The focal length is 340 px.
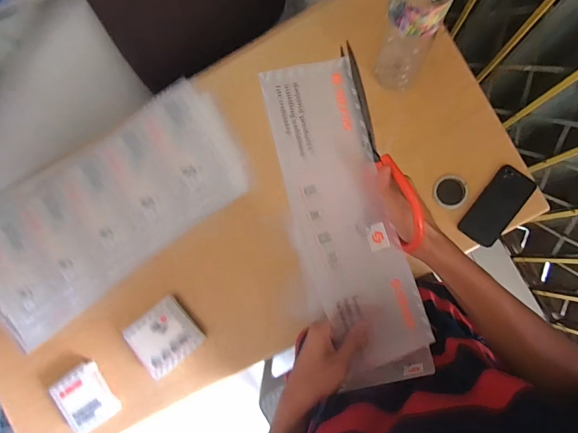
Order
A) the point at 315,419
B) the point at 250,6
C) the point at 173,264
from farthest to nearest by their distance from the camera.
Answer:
the point at 250,6 → the point at 173,264 → the point at 315,419

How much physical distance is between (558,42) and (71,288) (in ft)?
4.034

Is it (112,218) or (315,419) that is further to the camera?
(112,218)

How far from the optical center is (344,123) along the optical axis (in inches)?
13.98

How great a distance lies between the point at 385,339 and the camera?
0.355 metres

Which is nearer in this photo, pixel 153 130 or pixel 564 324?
pixel 153 130

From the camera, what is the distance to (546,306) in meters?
1.324

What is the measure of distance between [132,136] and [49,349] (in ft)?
1.655

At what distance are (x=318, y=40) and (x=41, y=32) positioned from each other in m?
0.695

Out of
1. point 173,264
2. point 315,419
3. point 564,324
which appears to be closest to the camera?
point 315,419

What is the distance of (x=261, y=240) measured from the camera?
0.738m

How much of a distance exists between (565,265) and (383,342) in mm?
1102

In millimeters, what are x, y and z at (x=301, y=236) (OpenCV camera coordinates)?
(14, 22, 348)

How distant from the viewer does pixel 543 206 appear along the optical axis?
637 millimetres

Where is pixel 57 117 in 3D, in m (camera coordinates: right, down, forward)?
(-0.635, -0.265, 0.982)

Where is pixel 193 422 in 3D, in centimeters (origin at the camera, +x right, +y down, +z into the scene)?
(-54.4, 119.0, 184.0)

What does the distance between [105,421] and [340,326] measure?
0.613 meters

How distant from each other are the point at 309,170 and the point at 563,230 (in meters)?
1.074

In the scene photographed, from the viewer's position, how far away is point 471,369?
0.348 m

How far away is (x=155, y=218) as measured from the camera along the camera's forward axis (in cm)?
71.7

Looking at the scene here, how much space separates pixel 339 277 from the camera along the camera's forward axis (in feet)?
1.171

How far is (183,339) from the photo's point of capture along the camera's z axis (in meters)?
0.663

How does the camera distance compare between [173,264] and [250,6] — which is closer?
[173,264]
